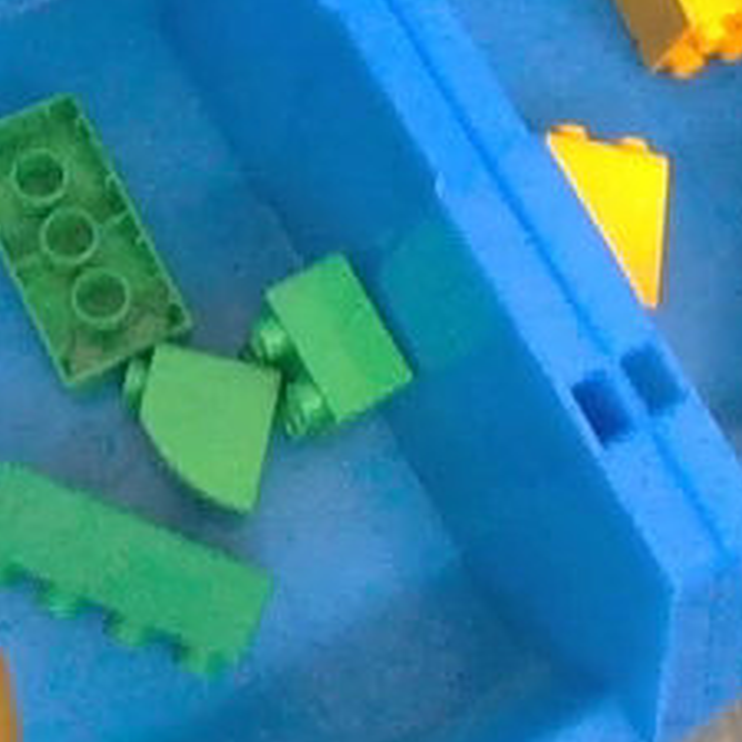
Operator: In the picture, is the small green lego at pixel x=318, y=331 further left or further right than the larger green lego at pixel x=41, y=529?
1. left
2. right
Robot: 2. right
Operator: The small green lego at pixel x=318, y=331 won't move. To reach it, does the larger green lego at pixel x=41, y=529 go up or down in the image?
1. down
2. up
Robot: 2. up
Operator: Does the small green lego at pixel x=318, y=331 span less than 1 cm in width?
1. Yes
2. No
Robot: 2. No
